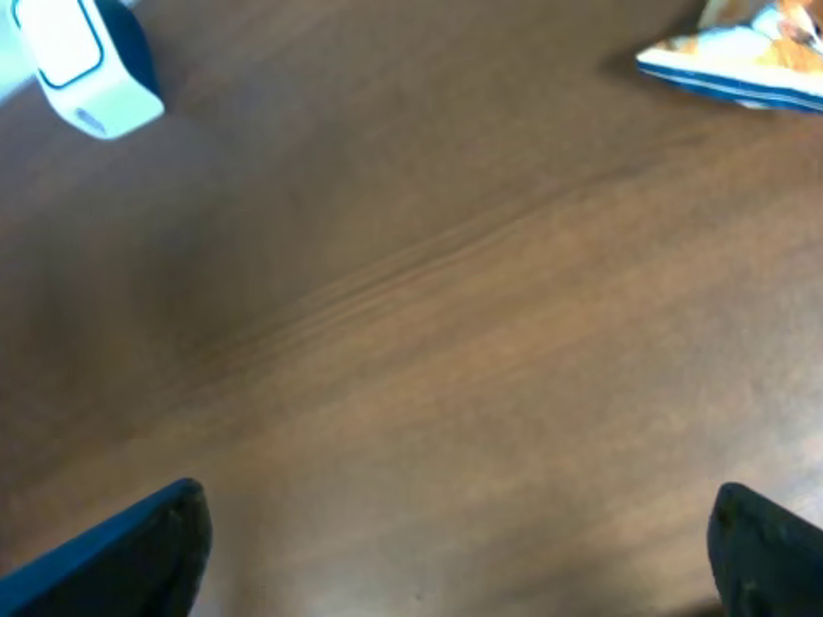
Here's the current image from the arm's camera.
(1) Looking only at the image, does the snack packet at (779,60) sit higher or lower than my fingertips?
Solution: higher
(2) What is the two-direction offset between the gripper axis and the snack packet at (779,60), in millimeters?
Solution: 199 millimeters to the right / 68 millimeters up
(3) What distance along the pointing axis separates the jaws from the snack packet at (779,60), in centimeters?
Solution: around 30.6 centimeters
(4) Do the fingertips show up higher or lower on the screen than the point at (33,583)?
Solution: higher
